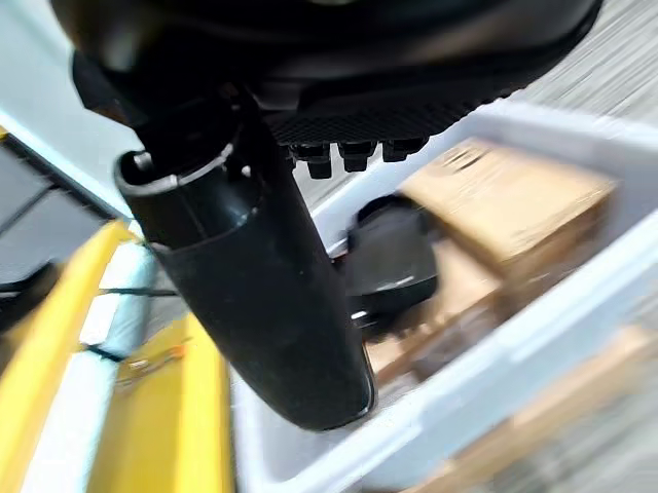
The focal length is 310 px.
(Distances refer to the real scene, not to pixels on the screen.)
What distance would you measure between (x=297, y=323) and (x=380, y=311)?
1.076ft

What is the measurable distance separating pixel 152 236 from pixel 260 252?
1.7 cm

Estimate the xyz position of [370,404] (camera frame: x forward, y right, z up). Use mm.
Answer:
(88, 13, -42)

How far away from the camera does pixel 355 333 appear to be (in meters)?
0.08

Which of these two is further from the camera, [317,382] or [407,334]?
[407,334]

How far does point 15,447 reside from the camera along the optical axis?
0.40 meters

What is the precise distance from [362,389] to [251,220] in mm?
58

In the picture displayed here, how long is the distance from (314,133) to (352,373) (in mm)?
58

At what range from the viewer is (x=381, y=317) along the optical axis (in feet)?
1.28

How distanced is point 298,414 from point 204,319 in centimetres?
3.8

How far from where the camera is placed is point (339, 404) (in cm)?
8.1

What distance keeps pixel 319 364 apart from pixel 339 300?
1.5 cm

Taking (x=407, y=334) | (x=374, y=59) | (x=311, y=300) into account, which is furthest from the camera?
(x=407, y=334)

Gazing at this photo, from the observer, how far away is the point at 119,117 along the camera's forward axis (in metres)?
0.05

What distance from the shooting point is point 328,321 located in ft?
0.22

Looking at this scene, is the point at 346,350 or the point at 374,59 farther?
the point at 346,350

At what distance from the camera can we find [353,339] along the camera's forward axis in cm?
7.9

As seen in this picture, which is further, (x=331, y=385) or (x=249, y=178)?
(x=331, y=385)

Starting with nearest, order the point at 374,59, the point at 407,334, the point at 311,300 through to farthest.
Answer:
the point at 374,59 < the point at 311,300 < the point at 407,334

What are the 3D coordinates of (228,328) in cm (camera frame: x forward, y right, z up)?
(6.0, -1.9, -1.4)

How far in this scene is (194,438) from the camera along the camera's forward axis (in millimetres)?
729

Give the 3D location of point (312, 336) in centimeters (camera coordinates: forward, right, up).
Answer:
(6.6, -0.3, -1.7)

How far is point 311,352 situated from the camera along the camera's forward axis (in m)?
0.07
